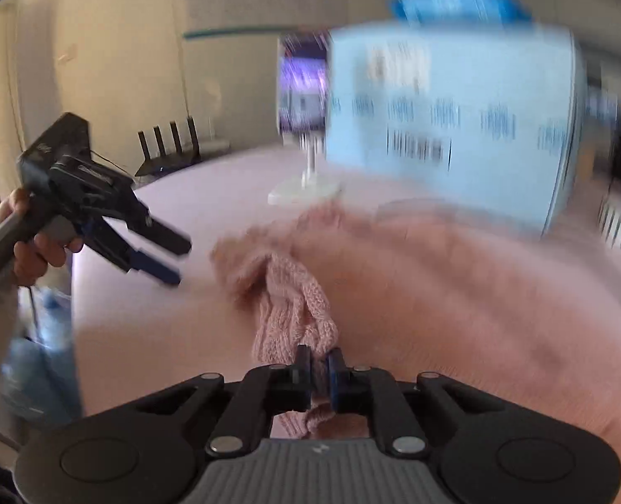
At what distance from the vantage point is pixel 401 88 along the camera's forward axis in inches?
17.63

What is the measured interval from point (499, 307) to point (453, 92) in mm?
309

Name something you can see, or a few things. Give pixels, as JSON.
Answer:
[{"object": "sweater", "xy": [293, 313]}]

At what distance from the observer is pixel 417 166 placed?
1.593 ft

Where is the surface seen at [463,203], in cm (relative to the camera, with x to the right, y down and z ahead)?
(23.3, -7.8, 43.4)

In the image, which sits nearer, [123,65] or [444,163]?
[444,163]

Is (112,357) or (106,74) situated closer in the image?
(112,357)

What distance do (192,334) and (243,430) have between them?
219 mm

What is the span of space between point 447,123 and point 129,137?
5.178ft

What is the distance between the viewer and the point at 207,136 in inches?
66.04

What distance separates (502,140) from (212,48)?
166.6 cm

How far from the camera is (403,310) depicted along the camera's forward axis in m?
0.265

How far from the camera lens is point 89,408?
7.10 inches

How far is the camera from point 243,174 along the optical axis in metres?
0.641

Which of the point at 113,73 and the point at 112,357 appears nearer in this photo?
the point at 112,357

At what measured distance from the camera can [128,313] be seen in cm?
28.0

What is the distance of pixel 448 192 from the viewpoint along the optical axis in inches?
17.73

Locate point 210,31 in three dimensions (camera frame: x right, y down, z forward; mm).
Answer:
(-550, -1224, 1334)
